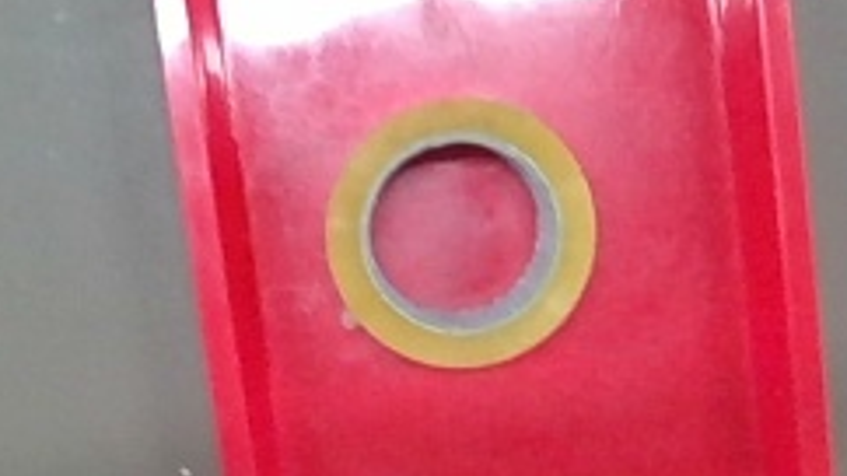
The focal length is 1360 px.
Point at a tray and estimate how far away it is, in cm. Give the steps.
Pixel: (719, 453)
Opposite edges: (192, 251), (803, 170)
Span in the image = sqrt((803 - 192)^2 + (251 - 170)^2) = 616 px
Actual span ≈ 26.5 cm
Distance from the camera = focal length * actual span / span in the image = 1360 * 26.5 / 616 = 58.5 cm
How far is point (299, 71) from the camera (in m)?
0.600
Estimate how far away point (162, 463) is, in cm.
62.1
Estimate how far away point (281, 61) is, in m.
0.599
